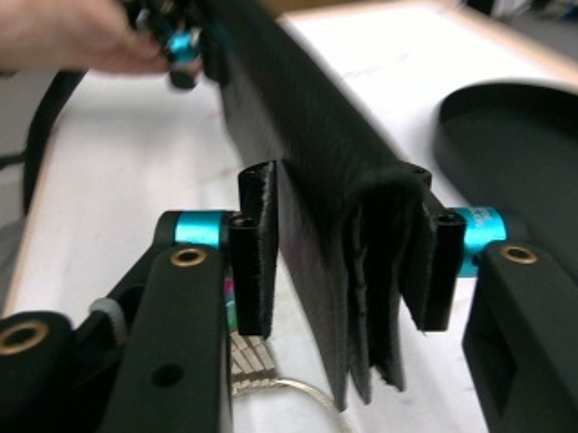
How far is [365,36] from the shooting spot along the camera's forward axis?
50.7 centimetres

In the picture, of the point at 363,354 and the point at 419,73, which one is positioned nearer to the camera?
the point at 363,354

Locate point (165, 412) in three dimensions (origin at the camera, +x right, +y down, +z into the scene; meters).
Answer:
(-0.014, 0.022, 0.044)

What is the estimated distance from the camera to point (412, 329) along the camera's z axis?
0.208 meters

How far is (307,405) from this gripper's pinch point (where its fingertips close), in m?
0.109

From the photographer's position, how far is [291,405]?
0.183 m

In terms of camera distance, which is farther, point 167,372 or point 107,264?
point 107,264

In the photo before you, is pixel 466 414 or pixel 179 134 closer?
pixel 466 414

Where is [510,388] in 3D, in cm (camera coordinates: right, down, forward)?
(3.9, 3.0, 6.7)

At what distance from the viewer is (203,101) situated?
40.1cm

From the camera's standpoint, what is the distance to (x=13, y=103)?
5.424 ft

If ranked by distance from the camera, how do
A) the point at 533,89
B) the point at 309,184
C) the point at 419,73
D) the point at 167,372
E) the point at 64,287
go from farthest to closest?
the point at 419,73 > the point at 533,89 > the point at 64,287 > the point at 309,184 > the point at 167,372

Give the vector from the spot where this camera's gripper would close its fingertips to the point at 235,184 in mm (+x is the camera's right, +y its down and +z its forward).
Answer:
(-52, -31, 190)

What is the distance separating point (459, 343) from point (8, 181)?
1485 mm

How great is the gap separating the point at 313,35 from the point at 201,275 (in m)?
0.521

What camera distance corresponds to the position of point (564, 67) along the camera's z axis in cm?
42.9

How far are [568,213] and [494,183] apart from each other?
0.052 metres

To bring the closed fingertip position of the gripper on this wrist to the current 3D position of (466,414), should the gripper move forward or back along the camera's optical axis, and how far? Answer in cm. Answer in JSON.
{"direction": "forward", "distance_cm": 6.4}

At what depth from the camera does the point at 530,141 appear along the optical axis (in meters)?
0.325

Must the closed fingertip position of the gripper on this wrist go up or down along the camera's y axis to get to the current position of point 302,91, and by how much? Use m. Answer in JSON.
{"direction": "up", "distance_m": 0.042}

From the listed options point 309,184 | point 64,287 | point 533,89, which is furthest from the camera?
point 533,89

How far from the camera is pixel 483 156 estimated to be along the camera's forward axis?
31.2 cm

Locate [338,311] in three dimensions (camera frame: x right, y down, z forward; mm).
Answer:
(12, 23, 94)

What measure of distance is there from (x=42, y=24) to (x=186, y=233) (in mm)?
315

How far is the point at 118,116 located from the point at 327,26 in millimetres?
316

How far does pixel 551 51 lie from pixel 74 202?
2333 mm

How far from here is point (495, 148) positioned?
319mm
